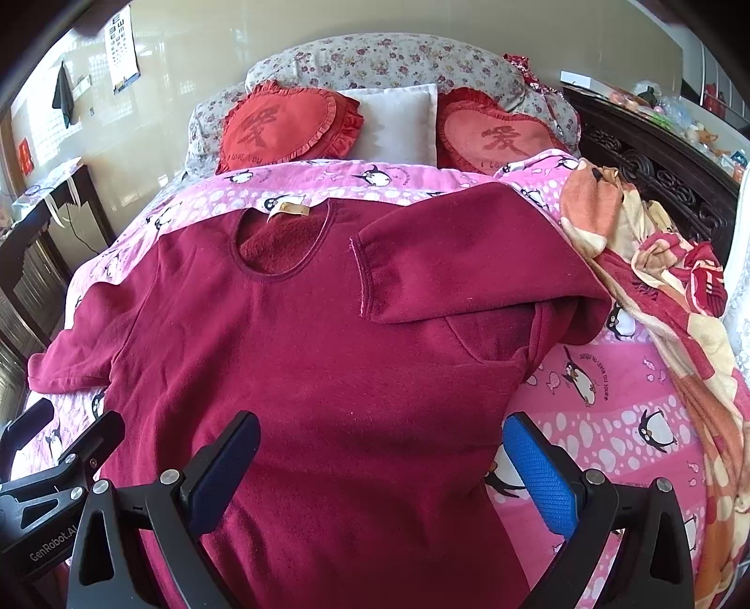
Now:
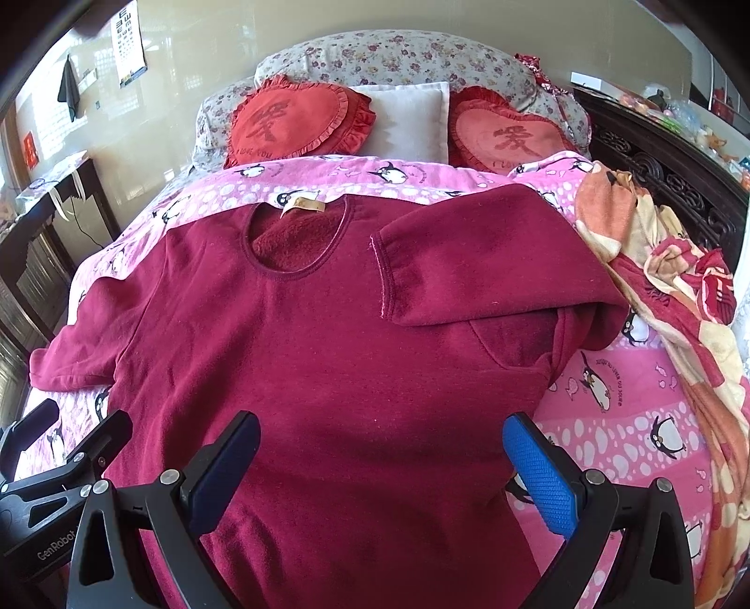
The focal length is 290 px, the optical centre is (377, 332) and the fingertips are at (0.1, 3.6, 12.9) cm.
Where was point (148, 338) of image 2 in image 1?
[143, 339]
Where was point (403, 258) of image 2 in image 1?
[381, 258]
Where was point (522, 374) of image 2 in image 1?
[497, 367]
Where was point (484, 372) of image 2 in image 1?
[459, 366]
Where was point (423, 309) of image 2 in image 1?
[400, 307]
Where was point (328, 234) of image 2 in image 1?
[311, 237]
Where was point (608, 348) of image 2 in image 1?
[593, 342]
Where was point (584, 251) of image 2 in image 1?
[561, 246]
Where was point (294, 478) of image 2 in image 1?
[279, 470]
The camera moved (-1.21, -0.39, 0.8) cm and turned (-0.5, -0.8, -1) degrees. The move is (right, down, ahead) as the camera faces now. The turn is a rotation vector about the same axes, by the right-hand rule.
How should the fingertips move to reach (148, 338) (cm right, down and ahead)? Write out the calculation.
Same point in image 1: (143, 339)
Lens distortion: too large to triangulate
Depth ≈ 21.5 cm
Right of the camera ≈ -22.0 cm
Down from the camera ≈ 0.5 cm
Offset = (right, down, depth) - fingertips = (-22.0, 0.5, 21.5) - (0.1, 3.6, 12.9) = (-22.1, -3.1, 8.6) cm
Between the fingers? no
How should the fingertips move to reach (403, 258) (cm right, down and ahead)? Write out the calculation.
Same point in image 1: (381, 258)
Lens distortion: small
With the camera's turn undone = (381, 258) rotated by (0.5, 0.8, 1) degrees = (386, 255)
Shift in x = 386 - 403 = -17 px
Pixels from centre = 386 - 377 = 9 px
Depth = (focal length × move right - pixels from centre × move ahead) / shift = (290 × (-1.21) - 9 × 0.8) / (-17) = (-350.9 - 7.2) / (-17) = -358.1 / (-17) = 21.1 cm
Right of the camera ≈ 2.0 cm
Down from the camera ≈ -5.6 cm
Offset = (right, down, depth) - fingertips = (2.0, -5.6, 21.1) - (0.1, 3.6, 12.9) = (1.9, -9.2, 8.2) cm
Between the fingers? no
